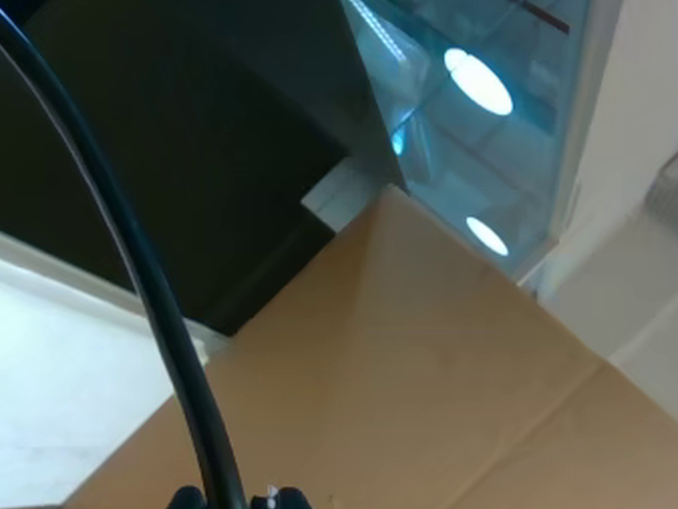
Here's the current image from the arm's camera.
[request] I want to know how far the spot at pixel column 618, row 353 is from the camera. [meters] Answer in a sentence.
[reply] Seen from the camera, the spot at pixel column 618, row 353 lies at a depth of 3.238 m.
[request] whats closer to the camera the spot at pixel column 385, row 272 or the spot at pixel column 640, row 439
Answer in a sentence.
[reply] Weighing the spot at pixel column 385, row 272 against the spot at pixel column 640, row 439 for camera distance, the nearer is the spot at pixel column 640, row 439.
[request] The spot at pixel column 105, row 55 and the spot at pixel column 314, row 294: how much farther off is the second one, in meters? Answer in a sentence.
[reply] Relative to the spot at pixel column 105, row 55, the spot at pixel column 314, row 294 is further back by 0.413 m.
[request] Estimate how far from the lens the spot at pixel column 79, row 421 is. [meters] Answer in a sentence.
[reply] The distance from the camera to the spot at pixel column 79, row 421 comes out to 0.888 m.
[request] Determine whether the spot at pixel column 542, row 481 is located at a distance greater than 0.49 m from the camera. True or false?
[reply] true
